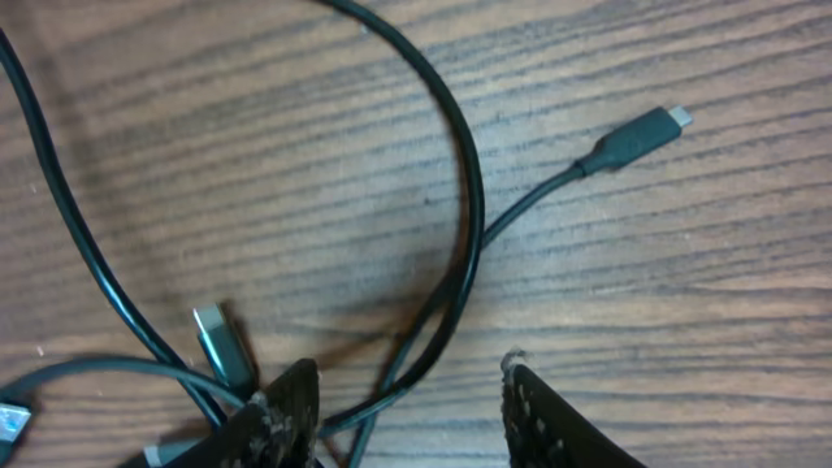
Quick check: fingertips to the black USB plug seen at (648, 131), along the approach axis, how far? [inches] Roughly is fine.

3 in

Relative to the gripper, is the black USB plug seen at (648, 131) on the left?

no

